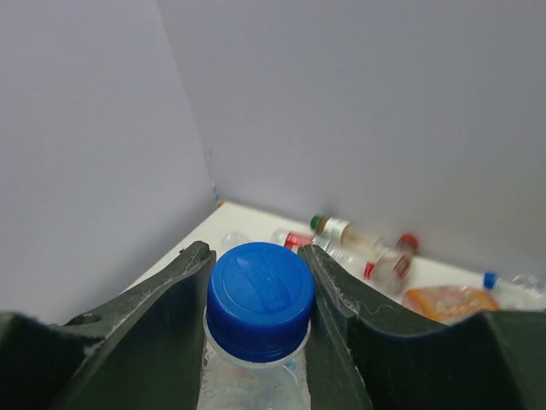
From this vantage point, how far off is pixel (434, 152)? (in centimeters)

I'd say 65.7 cm.

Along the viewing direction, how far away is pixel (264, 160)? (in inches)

Pixel (264, 160) sits about 35.6 in away.

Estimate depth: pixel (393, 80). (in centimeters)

Approximately 62.8 cm.

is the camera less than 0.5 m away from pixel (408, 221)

no

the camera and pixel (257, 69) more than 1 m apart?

no

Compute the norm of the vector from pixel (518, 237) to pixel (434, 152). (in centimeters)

Around 20.9 cm.

